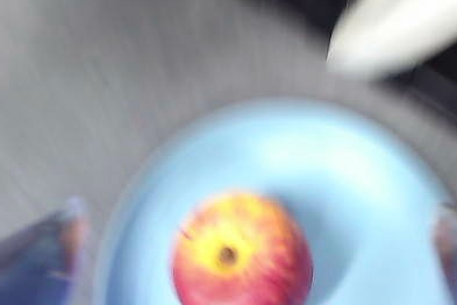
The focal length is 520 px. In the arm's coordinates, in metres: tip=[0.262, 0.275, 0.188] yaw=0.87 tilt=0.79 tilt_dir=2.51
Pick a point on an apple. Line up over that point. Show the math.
Apple: at (242, 264)
Going straight down, the gripper lands at: (274, 275)
Offset right in the picture ≈ -0.014 m
Offset up in the picture ≈ 0.006 m
Picture right, in the arm's axes = (cos(yaw), sin(yaw)) = (cos(0.87), sin(0.87)) = (0.645, 0.764)
Picture up, in the arm's axes = (-sin(yaw), cos(yaw)) = (-0.764, 0.645)
Move = offset right × picture right + offset up × picture up = -0.014 × (0.645, 0.764) + 0.006 × (-0.764, 0.645) = (-0.014, -0.007) m
Goal = tip + move = (0.262, 0.275) + (-0.014, -0.007) = (0.248, 0.268) m
Length of the move = √((-0.014)² + (-0.007)²) = 0.016 m
Lined up already (within 0.02 m)? 0.016 < 0.02, so yes
